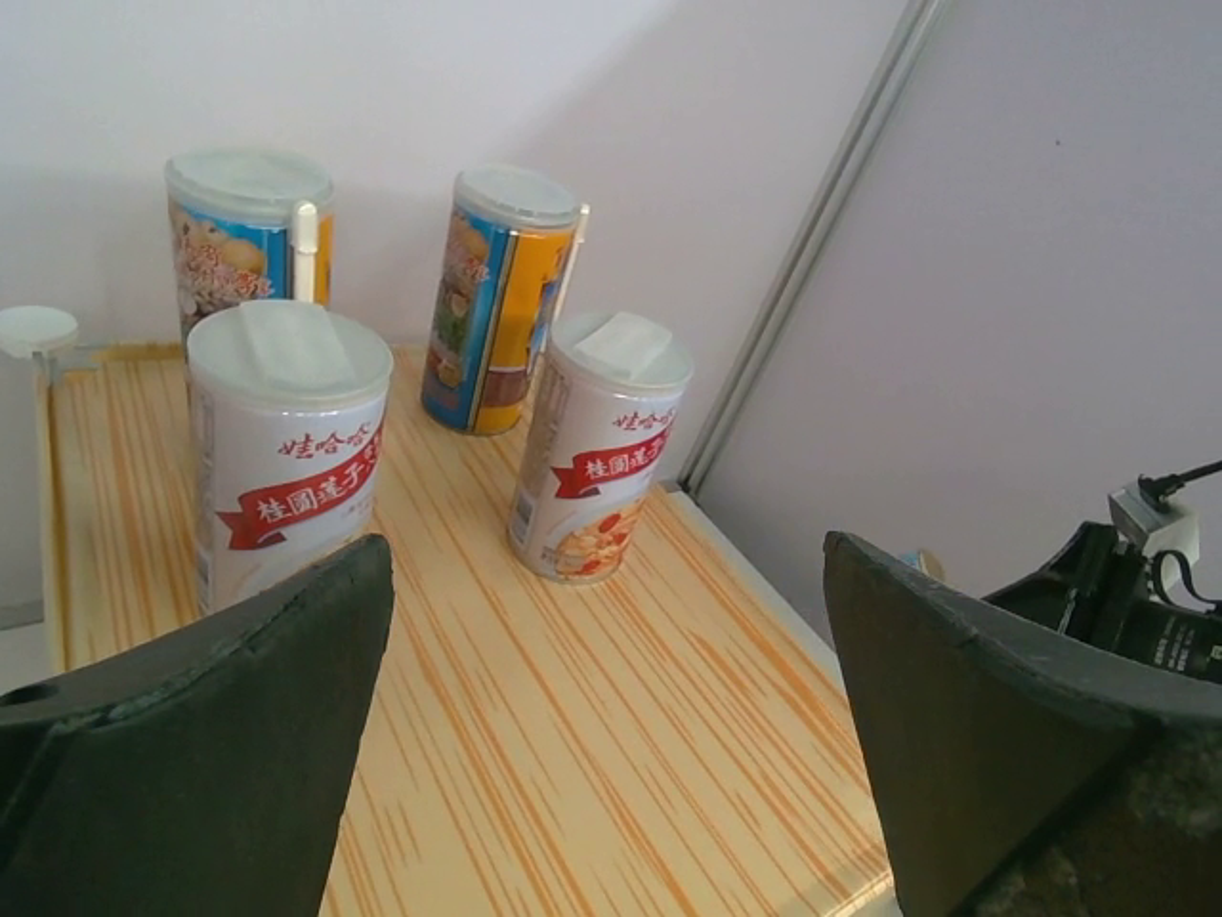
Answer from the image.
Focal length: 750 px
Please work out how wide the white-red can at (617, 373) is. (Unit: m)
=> A grasp on the white-red can at (617, 373) requires a jaw opening of about 0.061 m.
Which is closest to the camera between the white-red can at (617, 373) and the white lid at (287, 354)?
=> Out of the white-red can at (617, 373) and the white lid at (287, 354), closest to the camera is the white lid.
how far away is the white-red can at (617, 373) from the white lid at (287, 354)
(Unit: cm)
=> Between the white lid at (287, 354) and the white-red can at (617, 373), the distance is 12.9 cm.
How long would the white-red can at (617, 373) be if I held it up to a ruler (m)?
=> Along its longest axis, the white-red can at (617, 373) measures 0.134 m.
